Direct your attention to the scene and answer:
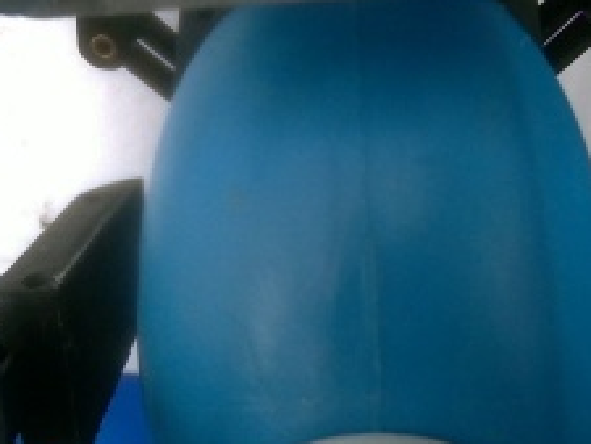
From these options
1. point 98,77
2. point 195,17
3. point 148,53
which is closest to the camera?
point 195,17

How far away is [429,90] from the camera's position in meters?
0.062

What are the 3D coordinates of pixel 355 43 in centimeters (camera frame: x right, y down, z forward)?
(0.7, -2.0, 6.3)

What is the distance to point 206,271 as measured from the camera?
6.2 cm

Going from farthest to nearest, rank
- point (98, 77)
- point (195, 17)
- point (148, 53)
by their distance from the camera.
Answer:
point (98, 77) → point (148, 53) → point (195, 17)

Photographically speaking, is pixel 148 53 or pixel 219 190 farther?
pixel 148 53

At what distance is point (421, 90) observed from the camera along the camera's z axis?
0.062m

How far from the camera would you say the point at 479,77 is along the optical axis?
0.063 m

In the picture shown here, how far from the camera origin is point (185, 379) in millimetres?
63

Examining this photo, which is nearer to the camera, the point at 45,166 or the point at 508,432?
the point at 508,432

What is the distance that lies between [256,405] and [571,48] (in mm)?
72

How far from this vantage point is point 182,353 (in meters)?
0.063

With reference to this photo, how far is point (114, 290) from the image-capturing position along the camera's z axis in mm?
88

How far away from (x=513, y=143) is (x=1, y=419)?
6.1cm

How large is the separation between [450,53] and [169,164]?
0.115 feet

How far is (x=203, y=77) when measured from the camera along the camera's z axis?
0.069 metres

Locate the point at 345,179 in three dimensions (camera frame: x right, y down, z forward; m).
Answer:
(0.005, -0.004, 0.060)

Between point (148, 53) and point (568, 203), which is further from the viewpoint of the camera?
point (148, 53)

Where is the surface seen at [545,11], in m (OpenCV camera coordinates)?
(0.038, -0.032, 0.086)

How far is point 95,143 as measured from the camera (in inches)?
9.89

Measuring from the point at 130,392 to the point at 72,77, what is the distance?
155mm

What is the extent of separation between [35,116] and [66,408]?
8.13 inches
